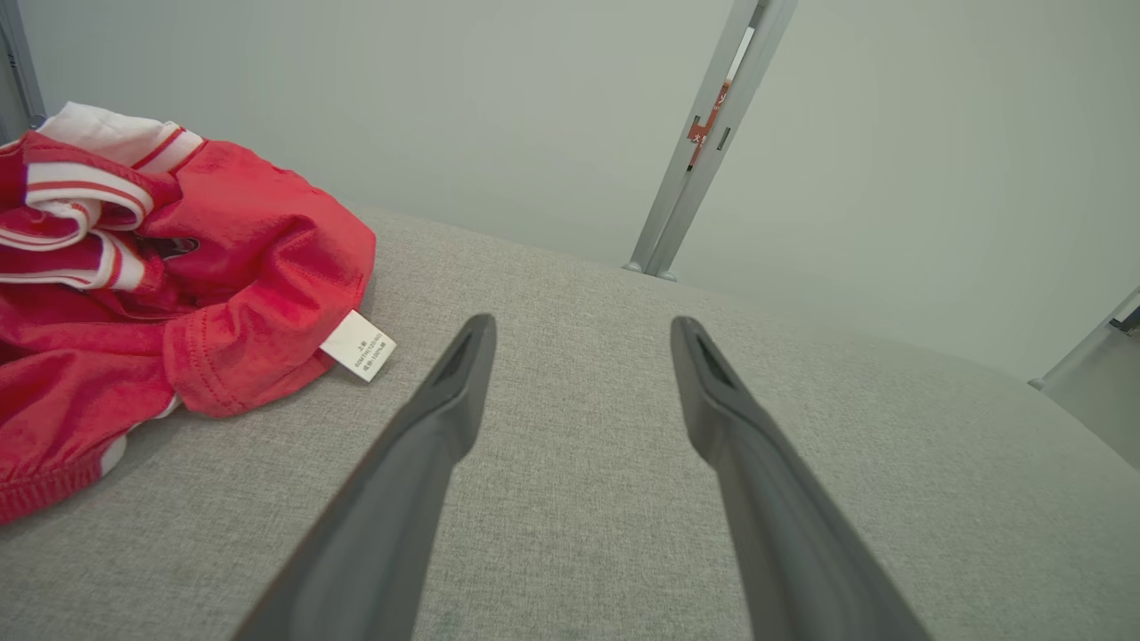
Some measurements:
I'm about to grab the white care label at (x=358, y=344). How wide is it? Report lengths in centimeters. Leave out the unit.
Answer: 3.1
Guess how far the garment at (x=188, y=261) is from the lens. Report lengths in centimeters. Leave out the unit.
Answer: 21.3
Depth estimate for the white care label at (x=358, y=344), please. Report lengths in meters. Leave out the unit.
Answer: 0.233
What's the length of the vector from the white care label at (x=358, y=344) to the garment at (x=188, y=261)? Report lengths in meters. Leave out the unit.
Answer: 0.092
